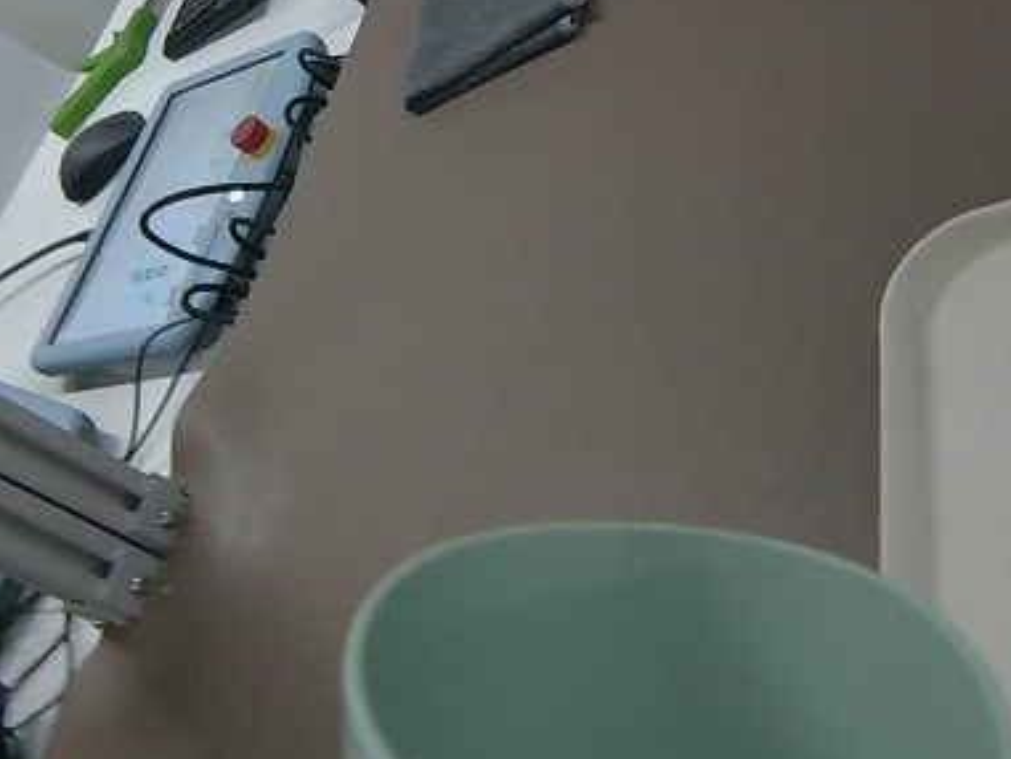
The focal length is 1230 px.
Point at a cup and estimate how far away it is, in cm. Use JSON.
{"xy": [558, 675], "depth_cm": 17.0}
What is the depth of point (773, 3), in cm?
54.1
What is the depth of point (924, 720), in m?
0.15
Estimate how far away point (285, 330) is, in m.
0.64
